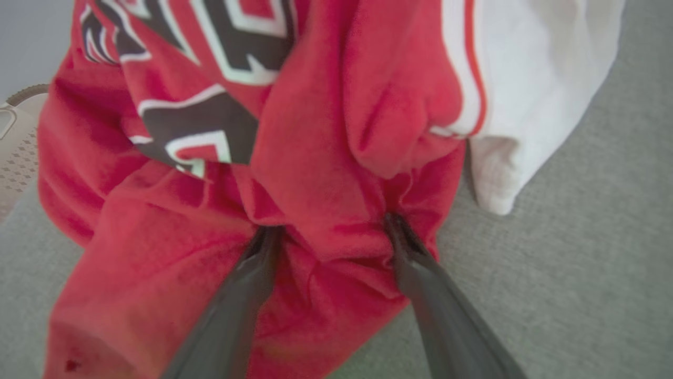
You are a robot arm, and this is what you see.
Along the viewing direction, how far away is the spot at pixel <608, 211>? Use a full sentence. Looking through the camera, the spot at pixel <608, 211> is about 105 mm away.
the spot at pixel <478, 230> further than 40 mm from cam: Yes
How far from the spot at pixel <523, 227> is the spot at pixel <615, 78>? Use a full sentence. A string stretched from the spot at pixel <615, 78> to the spot at pixel <523, 227> would measure 108 mm.
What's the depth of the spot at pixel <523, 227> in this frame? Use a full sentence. The distance between the lens and the spot at pixel <523, 227> is 102 mm.
